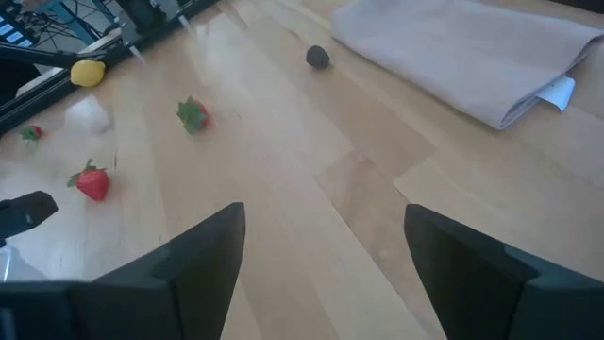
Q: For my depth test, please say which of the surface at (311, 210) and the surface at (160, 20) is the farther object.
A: the surface at (160, 20)
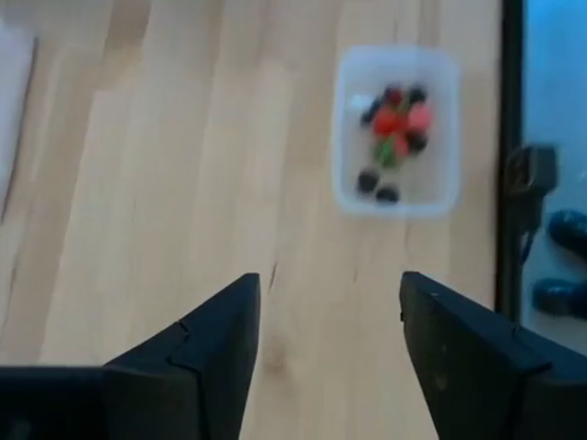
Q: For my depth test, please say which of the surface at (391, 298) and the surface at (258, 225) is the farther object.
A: the surface at (258, 225)
